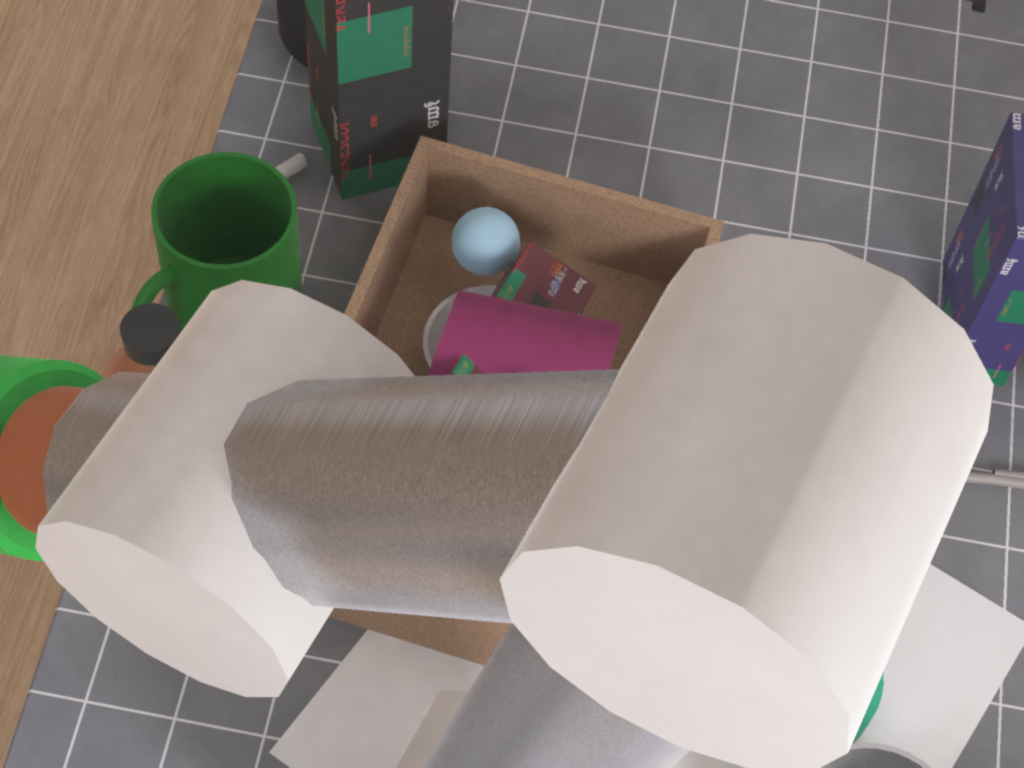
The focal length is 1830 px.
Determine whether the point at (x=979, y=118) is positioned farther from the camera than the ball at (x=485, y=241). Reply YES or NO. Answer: YES.
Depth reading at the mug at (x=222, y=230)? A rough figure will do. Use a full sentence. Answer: From where the picture was taken, the mug at (x=222, y=230) is about 1168 mm away.
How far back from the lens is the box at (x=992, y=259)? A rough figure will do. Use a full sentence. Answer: The box at (x=992, y=259) has a depth from the camera of 1097 mm.
